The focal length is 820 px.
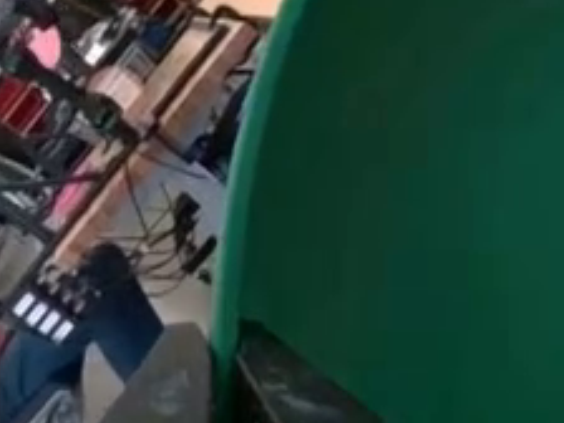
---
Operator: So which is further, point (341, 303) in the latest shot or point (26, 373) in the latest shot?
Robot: point (26, 373) in the latest shot
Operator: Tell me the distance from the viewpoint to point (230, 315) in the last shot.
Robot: about 100 millimetres
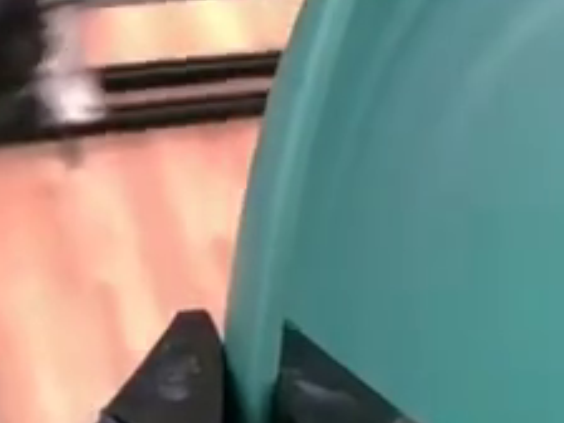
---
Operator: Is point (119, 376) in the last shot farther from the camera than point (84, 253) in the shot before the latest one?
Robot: no
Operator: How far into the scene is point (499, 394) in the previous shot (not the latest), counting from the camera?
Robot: about 161 millimetres
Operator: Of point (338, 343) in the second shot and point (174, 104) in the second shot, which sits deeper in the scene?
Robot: point (174, 104) in the second shot
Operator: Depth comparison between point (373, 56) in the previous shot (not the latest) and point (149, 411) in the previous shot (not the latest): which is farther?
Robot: point (373, 56) in the previous shot (not the latest)
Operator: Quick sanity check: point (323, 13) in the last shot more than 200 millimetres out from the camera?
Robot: no
